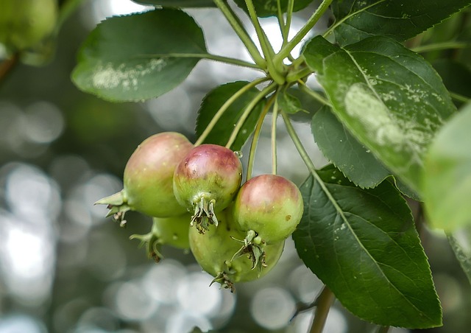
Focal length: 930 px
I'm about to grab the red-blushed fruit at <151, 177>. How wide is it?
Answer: Roughly 3 centimeters
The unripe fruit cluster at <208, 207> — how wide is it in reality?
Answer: Roughly 6 centimeters
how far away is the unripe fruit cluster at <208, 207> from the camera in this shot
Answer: Roughly 30 centimeters
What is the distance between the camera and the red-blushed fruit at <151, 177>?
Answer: Roughly 32 centimeters
